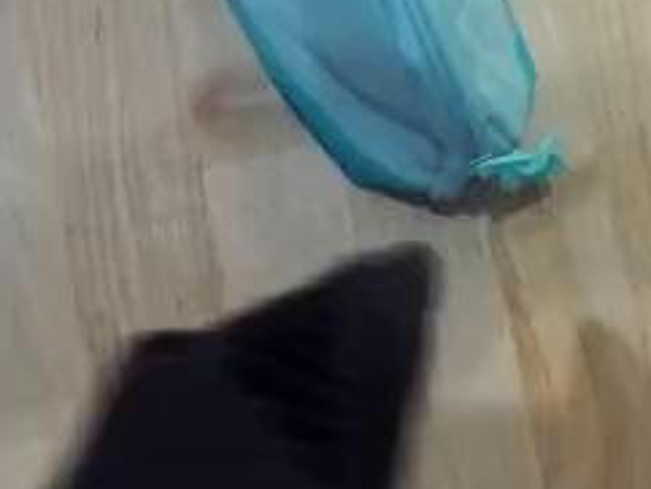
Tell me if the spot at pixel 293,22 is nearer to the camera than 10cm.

No.

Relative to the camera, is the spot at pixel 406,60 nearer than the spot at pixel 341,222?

Yes.

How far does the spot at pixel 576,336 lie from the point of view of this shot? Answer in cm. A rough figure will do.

Approximately 34cm.

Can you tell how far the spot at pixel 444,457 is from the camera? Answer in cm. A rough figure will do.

Approximately 34cm.

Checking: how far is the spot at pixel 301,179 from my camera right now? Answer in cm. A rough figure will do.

Approximately 35cm.

